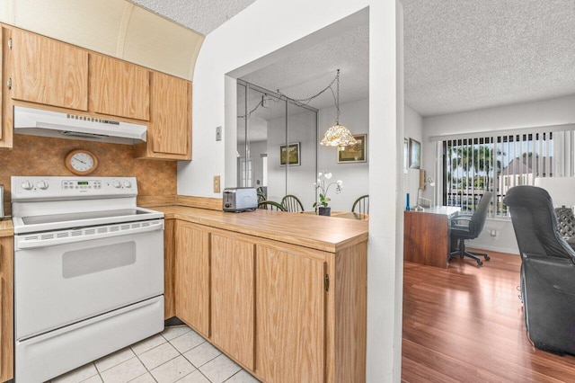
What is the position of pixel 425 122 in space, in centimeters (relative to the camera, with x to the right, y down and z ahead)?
(271, -135, 514)

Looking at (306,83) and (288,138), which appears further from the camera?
(288,138)

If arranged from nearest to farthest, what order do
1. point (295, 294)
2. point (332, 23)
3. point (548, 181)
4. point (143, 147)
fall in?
point (295, 294), point (332, 23), point (143, 147), point (548, 181)

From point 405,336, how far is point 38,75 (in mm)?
3090

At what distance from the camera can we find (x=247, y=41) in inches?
75.5

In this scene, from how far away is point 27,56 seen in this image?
1645 mm

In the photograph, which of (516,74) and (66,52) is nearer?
(66,52)

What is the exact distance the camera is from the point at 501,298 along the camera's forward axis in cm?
261

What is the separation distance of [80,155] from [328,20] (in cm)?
206

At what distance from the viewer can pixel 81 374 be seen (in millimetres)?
1530

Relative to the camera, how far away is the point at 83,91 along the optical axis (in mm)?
1854

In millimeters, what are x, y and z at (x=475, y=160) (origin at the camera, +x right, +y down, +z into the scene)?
(3426, -564, 4754)

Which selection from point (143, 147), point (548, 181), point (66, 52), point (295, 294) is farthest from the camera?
point (548, 181)

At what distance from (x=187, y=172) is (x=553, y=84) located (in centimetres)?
469

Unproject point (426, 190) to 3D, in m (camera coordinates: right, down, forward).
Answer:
(2.76, -0.03, 5.18)

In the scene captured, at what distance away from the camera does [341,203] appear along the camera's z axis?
15.4 ft

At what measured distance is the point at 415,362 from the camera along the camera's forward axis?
5.40 feet

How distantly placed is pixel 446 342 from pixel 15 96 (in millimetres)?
3262

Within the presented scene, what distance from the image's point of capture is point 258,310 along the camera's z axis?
1.36 meters

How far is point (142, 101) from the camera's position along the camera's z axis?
2.15 m

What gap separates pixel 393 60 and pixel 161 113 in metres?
1.92

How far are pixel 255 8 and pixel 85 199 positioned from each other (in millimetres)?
1918

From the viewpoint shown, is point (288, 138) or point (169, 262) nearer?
point (169, 262)
